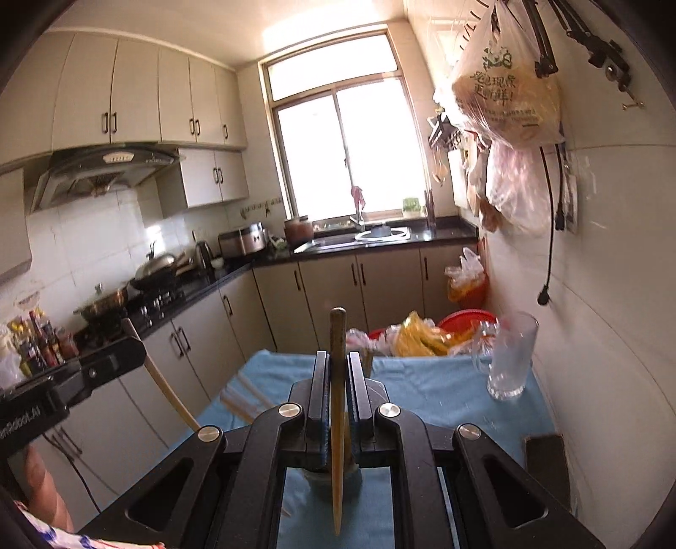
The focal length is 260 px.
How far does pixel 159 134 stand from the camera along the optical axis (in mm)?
1046

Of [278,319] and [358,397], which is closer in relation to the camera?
[358,397]

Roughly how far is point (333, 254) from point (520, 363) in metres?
1.25

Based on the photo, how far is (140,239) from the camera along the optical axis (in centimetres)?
134.7

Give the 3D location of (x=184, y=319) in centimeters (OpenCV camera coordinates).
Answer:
(-74.1, 13.4, 113.8)

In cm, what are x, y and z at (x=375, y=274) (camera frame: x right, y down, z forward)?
(24.4, -10.1, 148.9)

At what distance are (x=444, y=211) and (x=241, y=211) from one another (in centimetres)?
169.9

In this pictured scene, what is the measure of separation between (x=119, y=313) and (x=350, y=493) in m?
1.26

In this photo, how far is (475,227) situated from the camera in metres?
1.23

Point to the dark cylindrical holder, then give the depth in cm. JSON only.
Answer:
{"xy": [314, 479], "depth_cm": 25.1}

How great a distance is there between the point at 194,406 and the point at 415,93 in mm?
2459

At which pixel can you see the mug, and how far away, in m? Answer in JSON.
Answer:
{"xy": [509, 359], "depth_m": 0.367}

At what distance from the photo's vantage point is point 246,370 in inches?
25.09

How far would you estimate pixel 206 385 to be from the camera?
1.23m

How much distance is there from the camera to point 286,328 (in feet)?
6.05

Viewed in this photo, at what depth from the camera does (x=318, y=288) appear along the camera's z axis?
64.15 inches

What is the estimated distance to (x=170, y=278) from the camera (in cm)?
127.5

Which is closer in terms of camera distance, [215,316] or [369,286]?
[215,316]

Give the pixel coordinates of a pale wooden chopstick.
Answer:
(338, 443)

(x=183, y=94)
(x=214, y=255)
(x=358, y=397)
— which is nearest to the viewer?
(x=358, y=397)
